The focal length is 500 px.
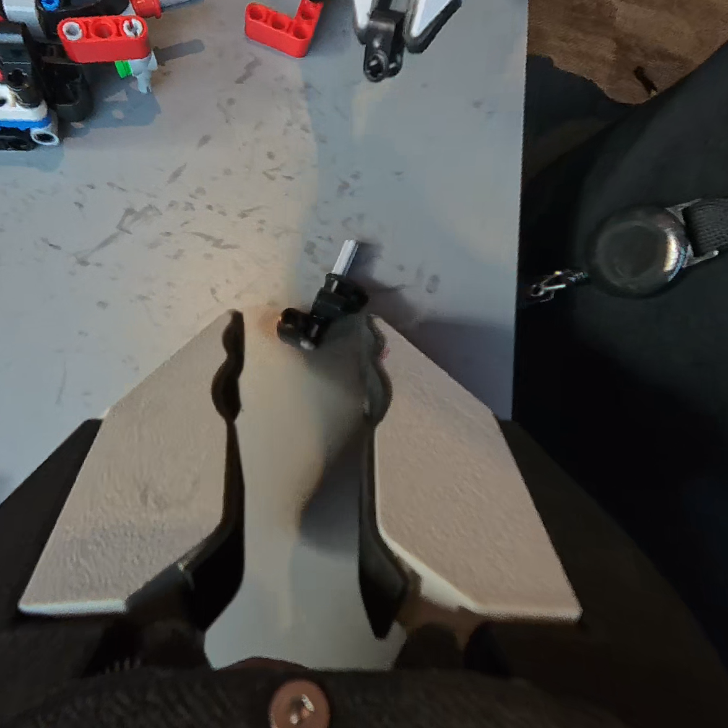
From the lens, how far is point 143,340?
0.476 feet

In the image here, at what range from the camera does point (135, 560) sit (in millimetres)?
65

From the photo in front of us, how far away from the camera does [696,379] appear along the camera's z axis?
185 millimetres

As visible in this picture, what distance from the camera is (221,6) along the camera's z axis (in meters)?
0.17

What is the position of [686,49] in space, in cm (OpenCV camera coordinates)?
(71.6, -71.8, 124.8)

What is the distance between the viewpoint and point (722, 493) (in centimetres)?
18.1

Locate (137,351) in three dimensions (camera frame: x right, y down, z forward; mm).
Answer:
(-70, -4, 144)

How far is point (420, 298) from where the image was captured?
17.5 cm

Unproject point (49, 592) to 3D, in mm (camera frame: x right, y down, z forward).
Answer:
(-41, 30, 60)

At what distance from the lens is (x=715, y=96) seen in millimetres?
210

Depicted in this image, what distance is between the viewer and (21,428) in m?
0.13

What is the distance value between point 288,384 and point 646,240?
13.6 centimetres

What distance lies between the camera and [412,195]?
0.18 m
